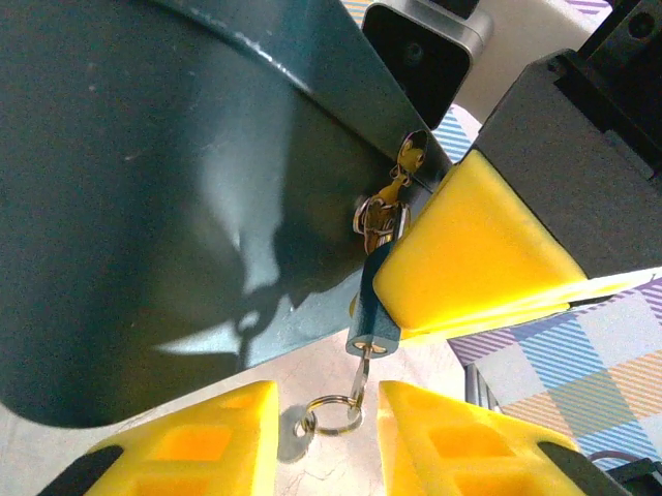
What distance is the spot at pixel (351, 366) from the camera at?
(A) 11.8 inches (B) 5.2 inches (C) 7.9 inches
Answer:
A
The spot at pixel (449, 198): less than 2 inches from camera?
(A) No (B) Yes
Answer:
A
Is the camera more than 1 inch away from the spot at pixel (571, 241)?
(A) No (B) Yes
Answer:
B
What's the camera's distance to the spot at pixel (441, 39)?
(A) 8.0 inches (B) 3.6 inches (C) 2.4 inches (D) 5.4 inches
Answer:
D
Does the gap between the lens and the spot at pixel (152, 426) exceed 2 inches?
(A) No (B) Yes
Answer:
B
